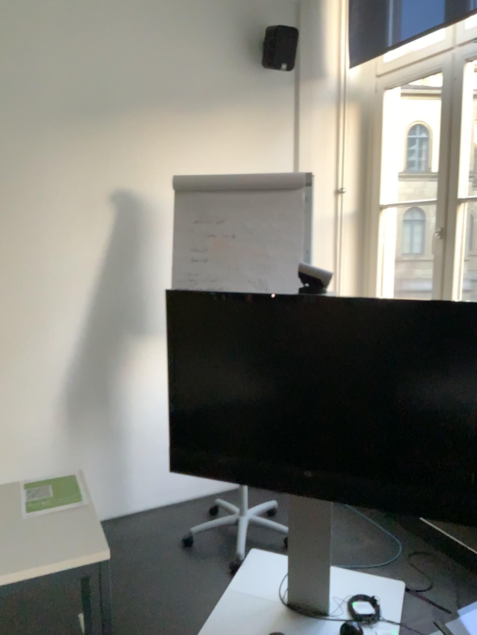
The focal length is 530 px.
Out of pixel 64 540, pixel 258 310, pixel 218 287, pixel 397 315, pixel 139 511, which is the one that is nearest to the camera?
pixel 64 540

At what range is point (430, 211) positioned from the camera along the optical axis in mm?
3859

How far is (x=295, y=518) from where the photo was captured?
2.27 meters

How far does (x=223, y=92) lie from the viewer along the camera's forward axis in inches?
122

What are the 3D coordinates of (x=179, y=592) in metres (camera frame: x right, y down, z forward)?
(-0.27, 1.29, 2.44)

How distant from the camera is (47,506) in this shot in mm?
1796

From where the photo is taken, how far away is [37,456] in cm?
289

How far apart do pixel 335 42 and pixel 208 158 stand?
45.3 inches

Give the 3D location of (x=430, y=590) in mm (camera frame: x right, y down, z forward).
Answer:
(886, 1292, 2459)

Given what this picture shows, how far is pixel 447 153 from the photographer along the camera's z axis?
2938mm

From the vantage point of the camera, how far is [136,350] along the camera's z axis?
10.0 ft

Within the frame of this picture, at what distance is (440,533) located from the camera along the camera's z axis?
2707mm

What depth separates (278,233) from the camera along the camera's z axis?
2713 millimetres

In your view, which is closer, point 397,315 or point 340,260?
point 397,315

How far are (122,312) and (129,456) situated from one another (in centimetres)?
85

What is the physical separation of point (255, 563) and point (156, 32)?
280 centimetres

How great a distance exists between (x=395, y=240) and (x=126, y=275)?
1921 mm

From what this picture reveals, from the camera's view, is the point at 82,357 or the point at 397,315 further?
the point at 82,357

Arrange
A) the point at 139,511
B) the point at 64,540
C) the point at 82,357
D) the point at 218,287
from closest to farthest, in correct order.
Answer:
the point at 64,540 → the point at 218,287 → the point at 82,357 → the point at 139,511

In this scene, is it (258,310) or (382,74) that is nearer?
(258,310)

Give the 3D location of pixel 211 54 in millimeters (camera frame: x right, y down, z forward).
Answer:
(-150, -1459, 3037)

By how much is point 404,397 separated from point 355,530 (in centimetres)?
124

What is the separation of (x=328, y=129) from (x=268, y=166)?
51 centimetres
